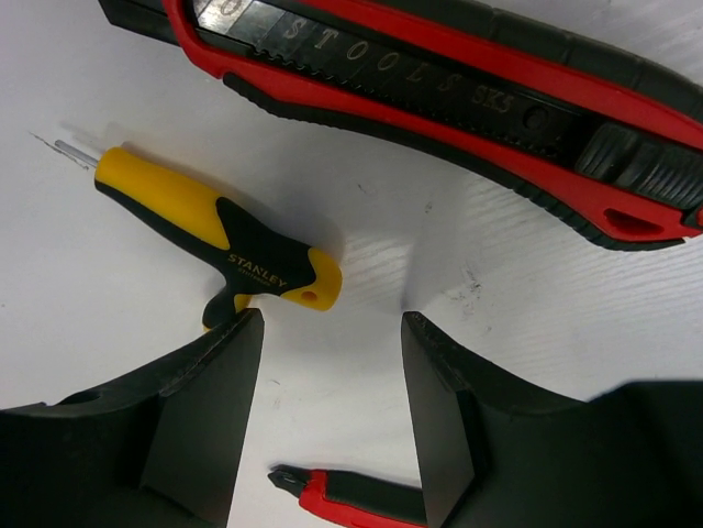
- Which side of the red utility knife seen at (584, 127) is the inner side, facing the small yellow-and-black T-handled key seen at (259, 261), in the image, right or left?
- left
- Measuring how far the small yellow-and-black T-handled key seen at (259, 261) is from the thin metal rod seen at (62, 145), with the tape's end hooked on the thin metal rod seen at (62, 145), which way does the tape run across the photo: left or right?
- right
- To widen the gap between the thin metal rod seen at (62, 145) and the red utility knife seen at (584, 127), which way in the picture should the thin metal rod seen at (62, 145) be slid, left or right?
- left
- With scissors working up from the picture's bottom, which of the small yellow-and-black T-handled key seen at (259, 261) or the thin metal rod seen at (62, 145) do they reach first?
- the small yellow-and-black T-handled key
